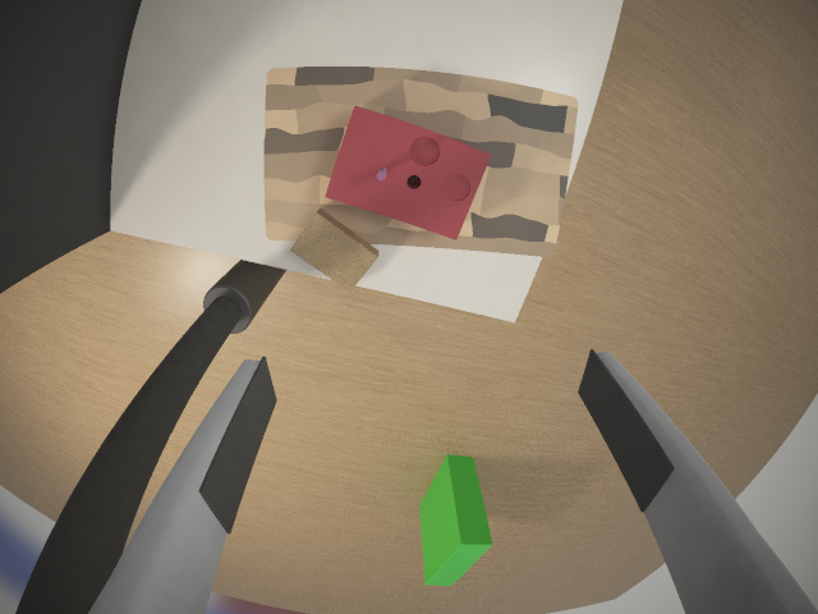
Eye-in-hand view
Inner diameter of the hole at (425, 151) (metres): 0.038 m
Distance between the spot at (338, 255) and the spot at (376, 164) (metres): 0.143 m
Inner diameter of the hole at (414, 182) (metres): 0.018 m
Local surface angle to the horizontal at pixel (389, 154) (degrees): 0 deg
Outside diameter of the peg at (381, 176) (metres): 0.010 m
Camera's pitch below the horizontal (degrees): 63 deg
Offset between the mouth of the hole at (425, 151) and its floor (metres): 0.007 m
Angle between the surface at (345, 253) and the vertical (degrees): 90 deg
